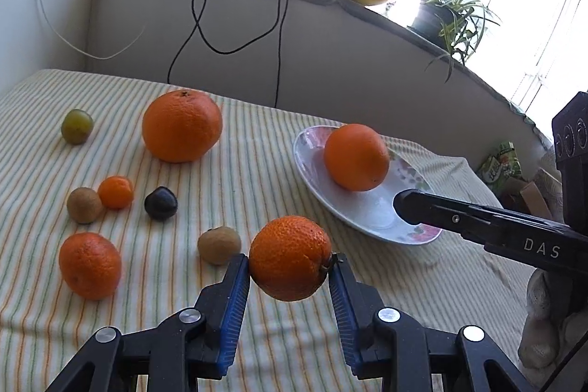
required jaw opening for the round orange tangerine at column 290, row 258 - 3 centimeters.
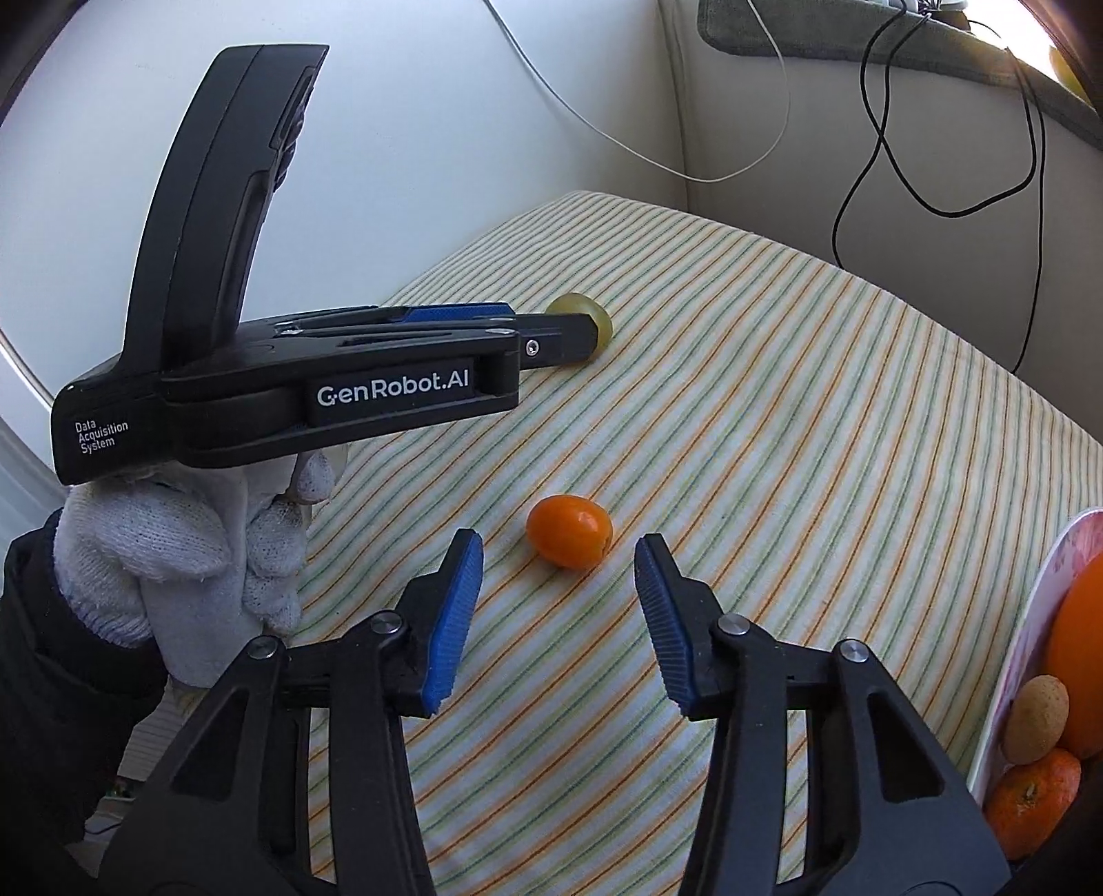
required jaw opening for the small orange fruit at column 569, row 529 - 3 centimeters.
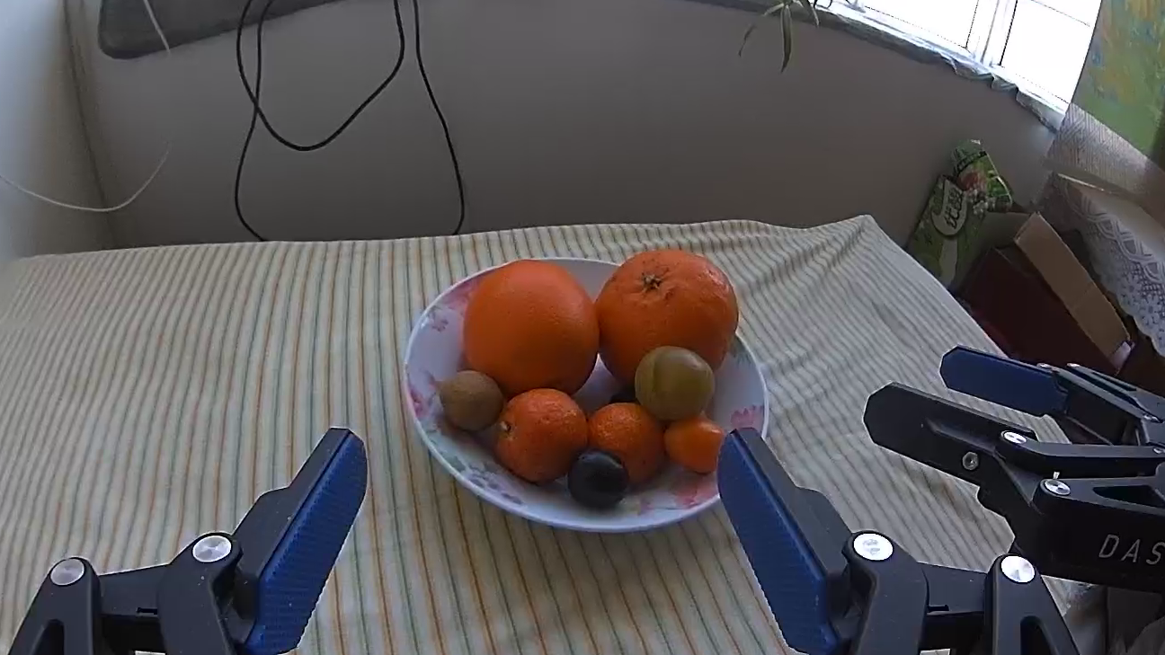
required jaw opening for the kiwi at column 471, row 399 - 3 centimeters.
